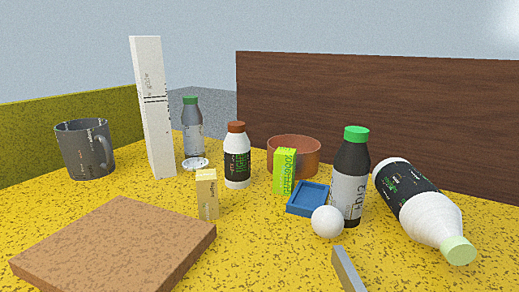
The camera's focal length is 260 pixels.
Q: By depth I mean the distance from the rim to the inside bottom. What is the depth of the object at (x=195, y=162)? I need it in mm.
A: 10
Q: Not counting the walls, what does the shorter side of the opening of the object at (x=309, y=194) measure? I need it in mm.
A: 40
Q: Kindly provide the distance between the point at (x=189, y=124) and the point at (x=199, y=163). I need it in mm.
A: 84
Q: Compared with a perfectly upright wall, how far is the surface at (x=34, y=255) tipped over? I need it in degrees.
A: 90
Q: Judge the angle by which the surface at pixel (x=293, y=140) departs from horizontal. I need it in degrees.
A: 90
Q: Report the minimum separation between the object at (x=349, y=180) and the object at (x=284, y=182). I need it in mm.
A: 67
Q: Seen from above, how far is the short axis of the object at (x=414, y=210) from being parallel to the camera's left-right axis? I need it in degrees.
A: 3
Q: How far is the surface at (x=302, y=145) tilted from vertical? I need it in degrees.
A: 1
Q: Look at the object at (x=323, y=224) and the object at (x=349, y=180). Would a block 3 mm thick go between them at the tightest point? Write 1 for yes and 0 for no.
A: 1
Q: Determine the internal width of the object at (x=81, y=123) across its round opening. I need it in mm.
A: 79
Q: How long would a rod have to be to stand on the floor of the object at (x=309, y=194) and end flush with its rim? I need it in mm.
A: 8
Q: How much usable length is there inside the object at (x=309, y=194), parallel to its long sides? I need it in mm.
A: 72
